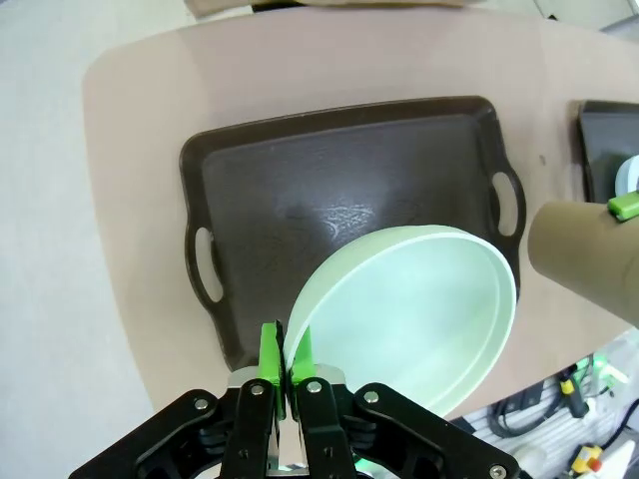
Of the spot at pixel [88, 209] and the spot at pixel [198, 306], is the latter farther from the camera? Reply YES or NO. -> NO
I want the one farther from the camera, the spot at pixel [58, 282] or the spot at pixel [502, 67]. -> the spot at pixel [58, 282]
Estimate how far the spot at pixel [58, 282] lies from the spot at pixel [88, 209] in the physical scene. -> 12.9in
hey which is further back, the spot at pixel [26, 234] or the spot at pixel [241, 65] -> the spot at pixel [26, 234]
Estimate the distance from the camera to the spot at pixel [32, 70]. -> 42.0in
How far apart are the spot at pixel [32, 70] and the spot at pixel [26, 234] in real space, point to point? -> 27.5in
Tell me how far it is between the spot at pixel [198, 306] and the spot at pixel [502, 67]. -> 20.8in
